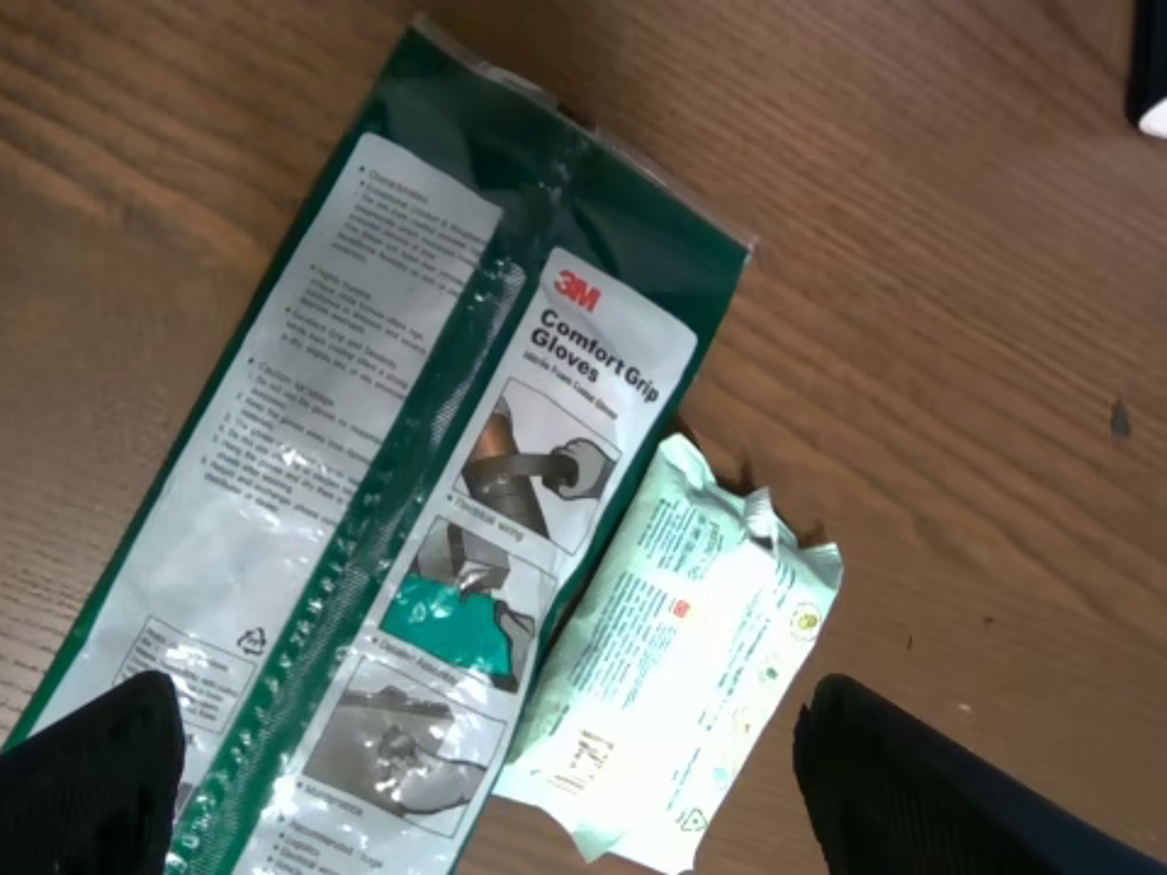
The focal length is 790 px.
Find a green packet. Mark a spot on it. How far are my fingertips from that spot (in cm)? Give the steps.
Where the fingertips would meet: pixel (476, 718), depth ~ 9.5 cm
Green packet: pixel (390, 494), depth ~ 23.9 cm
Ahead = object depth - fingertip depth = 23.9 - 9.5 = 14.4 cm
Right of the fingertips ~ -2.7 cm
Down from the fingertips ~ -1.7 cm
Distance = sqrt(ahead**2 + right**2 + down**2) = sqrt(14.4**2 + (-2.7)**2 + (-1.7)**2) = 14.7 cm
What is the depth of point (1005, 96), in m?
0.316
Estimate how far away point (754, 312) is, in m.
0.288
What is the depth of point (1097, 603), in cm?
32.9
